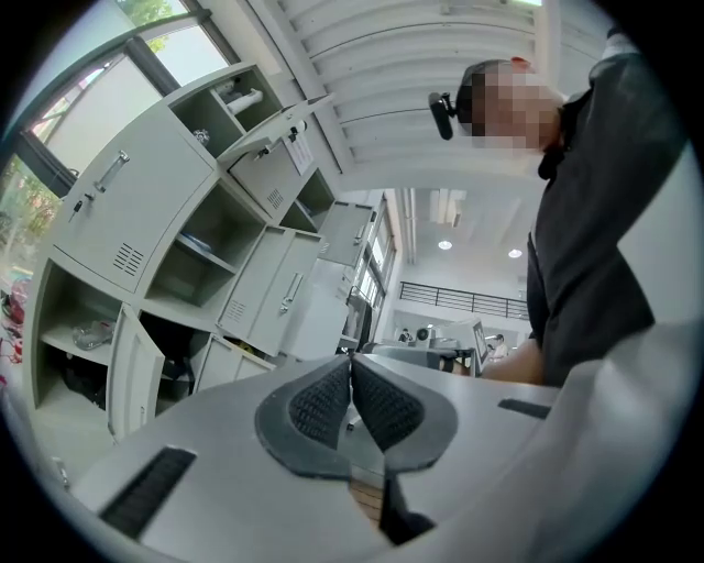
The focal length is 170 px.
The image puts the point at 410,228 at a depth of 5.19 metres.
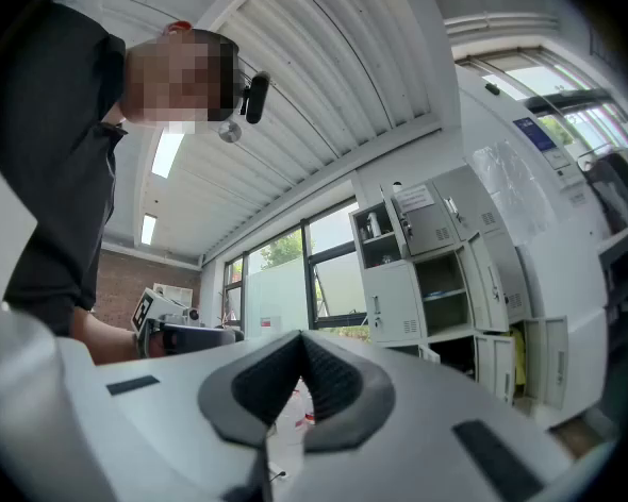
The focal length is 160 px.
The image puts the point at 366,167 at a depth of 1.77 metres.
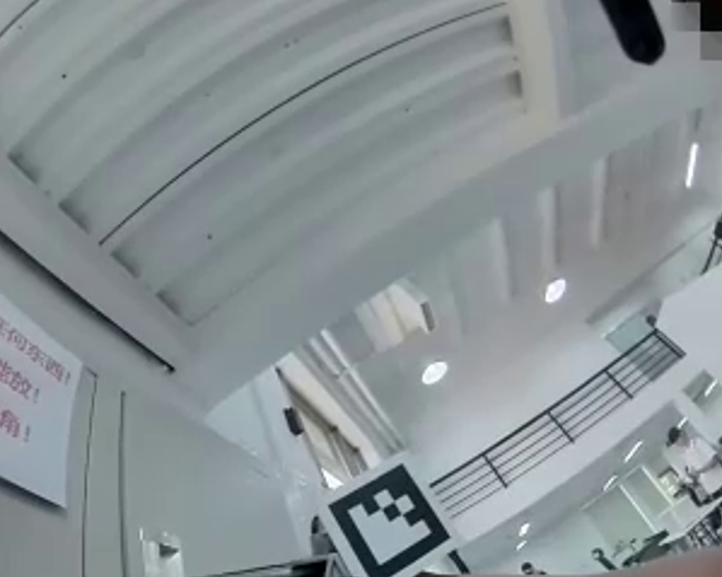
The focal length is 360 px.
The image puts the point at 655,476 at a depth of 5.20 metres.
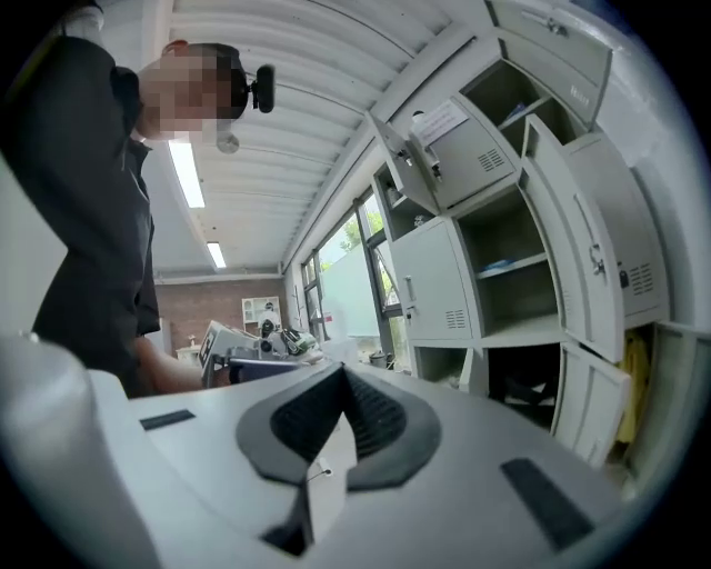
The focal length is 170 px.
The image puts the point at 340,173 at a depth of 1.79 metres.
